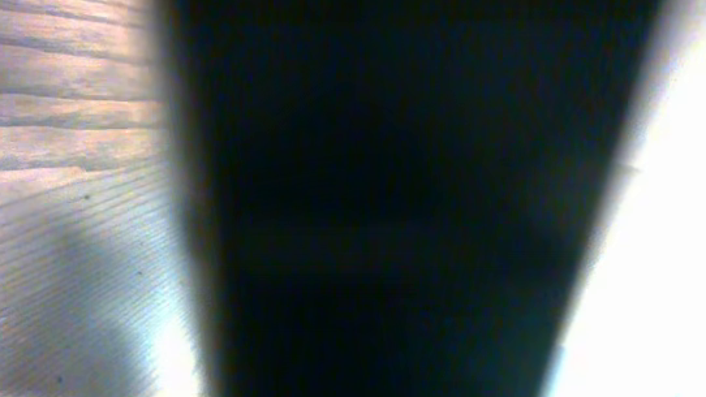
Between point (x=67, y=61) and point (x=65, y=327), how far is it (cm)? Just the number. 13.0
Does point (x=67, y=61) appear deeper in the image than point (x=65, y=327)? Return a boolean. False
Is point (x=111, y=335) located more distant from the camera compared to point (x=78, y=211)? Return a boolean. True
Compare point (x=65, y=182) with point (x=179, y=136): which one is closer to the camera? point (x=65, y=182)
